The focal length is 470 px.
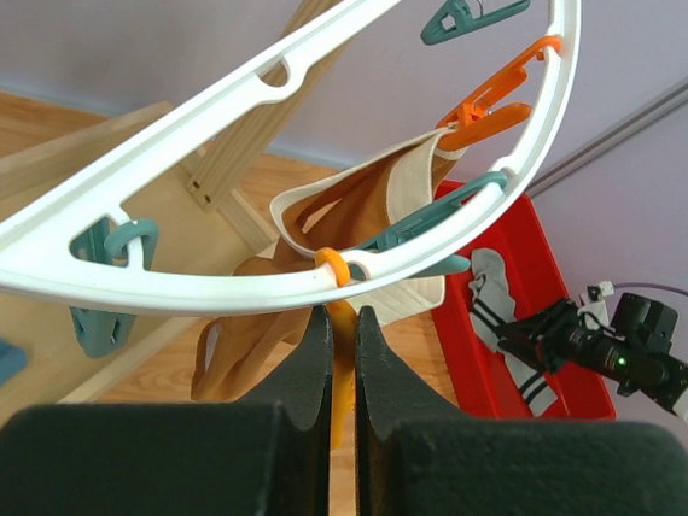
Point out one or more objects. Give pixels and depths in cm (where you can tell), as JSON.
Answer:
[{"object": "socks", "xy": [493, 294], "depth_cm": 84.1}, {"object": "hanger", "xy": [198, 283]}, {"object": "bin", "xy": [456, 340], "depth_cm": 70.3}, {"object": "orange clip", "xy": [342, 381]}]

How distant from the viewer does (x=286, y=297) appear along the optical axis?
12.1 cm

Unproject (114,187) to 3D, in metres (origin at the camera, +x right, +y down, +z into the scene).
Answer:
(-0.052, -0.016, 0.107)

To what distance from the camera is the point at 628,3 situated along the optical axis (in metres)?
0.59

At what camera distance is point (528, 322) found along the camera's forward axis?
0.74 metres

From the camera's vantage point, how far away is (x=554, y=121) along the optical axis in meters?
0.19

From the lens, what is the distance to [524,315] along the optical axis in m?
0.88

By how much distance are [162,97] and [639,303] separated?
0.69 meters

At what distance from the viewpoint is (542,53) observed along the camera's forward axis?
0.703 feet

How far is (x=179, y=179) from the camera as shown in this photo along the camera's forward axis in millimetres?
609

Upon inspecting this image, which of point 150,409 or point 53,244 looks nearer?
point 150,409

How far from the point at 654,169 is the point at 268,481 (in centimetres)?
95.7

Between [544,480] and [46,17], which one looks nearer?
[544,480]

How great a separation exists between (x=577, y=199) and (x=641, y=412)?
405 millimetres

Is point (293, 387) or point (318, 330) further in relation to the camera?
point (318, 330)

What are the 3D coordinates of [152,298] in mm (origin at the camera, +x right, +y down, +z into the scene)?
(-42, 9, 104)

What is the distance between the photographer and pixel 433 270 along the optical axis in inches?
6.19

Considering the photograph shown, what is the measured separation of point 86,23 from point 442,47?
16.50 inches
